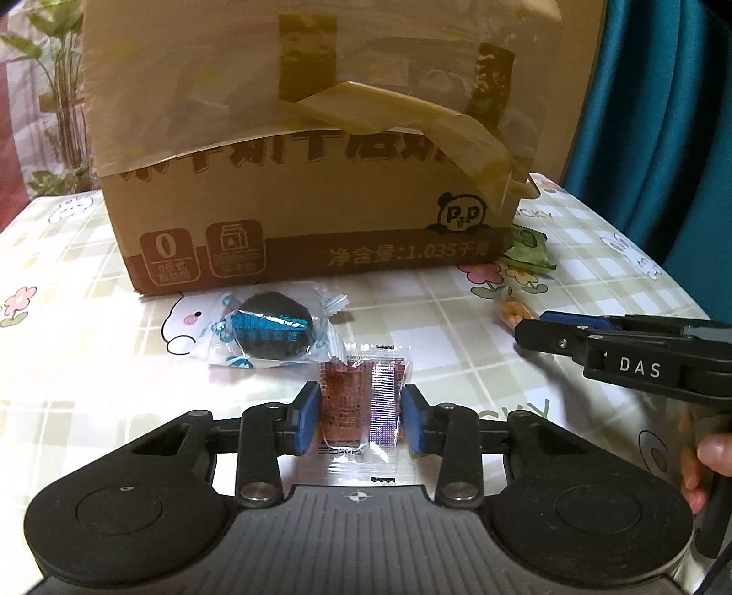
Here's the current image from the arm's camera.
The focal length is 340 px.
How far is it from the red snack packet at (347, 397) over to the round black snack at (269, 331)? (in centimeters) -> Around 5 cm
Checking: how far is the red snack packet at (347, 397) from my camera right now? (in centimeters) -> Around 14 cm
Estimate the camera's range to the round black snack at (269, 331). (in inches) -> Around 6 in
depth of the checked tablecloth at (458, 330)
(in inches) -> Around 8 in
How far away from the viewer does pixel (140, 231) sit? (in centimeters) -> Around 16 cm
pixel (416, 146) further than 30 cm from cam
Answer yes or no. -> No
